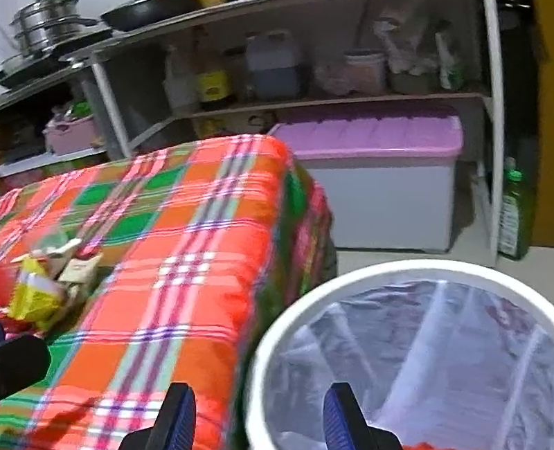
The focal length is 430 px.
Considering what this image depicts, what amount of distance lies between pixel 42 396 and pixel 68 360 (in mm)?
35

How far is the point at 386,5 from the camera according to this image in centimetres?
96.6

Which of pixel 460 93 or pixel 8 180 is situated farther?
pixel 8 180

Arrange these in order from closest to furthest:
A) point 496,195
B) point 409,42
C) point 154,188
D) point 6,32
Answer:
point 154,188 → point 496,195 → point 409,42 → point 6,32

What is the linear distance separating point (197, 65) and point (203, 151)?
0.86 meters

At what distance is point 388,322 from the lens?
377mm

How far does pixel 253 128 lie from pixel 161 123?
1.004ft

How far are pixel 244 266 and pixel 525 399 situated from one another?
265 millimetres

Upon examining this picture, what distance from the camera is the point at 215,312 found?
28.6cm

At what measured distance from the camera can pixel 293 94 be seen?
4.163 ft

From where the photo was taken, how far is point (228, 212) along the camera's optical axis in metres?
0.41

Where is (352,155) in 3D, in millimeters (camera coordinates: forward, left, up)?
(1020, -183, 172)

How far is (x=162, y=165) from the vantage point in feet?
1.89

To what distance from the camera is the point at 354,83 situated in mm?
1182

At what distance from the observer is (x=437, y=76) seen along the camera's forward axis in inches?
43.14

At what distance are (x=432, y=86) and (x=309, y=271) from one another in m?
0.88

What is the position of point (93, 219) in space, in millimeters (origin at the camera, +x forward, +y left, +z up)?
(480, 219, 12)

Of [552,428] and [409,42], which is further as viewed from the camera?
[409,42]

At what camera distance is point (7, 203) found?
2.097ft

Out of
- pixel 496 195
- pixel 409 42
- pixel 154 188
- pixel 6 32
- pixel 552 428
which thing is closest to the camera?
pixel 552 428

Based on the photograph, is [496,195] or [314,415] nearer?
[314,415]

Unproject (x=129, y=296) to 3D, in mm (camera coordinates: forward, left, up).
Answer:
(321, 117, -55)

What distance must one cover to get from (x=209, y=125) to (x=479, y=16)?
96.2 centimetres
